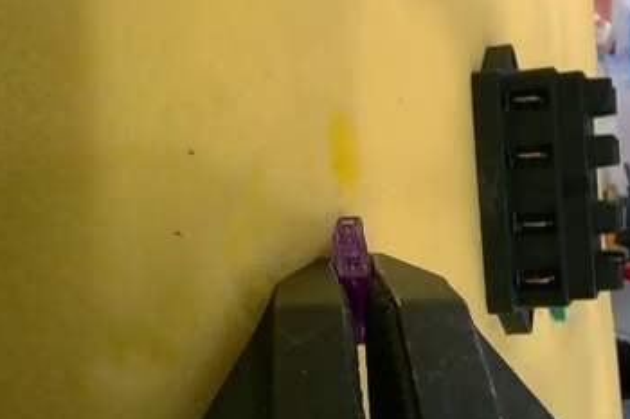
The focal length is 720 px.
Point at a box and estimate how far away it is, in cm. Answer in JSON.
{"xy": [542, 209], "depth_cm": 18.7}
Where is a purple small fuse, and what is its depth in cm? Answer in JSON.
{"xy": [348, 247], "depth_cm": 9.9}
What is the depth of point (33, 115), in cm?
6.7
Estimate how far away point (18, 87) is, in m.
0.066
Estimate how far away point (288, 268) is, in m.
0.100
